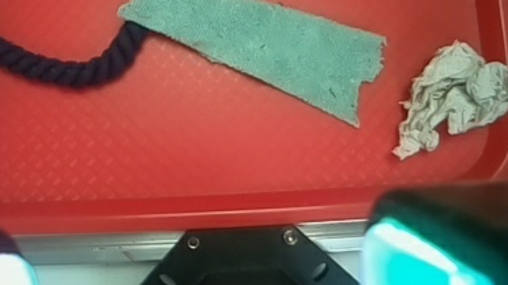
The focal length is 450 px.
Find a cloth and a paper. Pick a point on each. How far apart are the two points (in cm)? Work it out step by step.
Cloth: at (262, 40), depth ≈ 29.0 cm
Paper: at (455, 97), depth ≈ 27.1 cm
Offset across the image ≈ 12.3 cm
Depth offset = 29.0 - 27.1 = 1.9 cm
Distance = √(offset across the image² + depth offset²) = √(12.3² + 1.9²) = 12.4 cm
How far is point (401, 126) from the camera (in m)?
0.282
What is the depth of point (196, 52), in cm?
29.4
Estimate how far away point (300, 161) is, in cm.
28.8
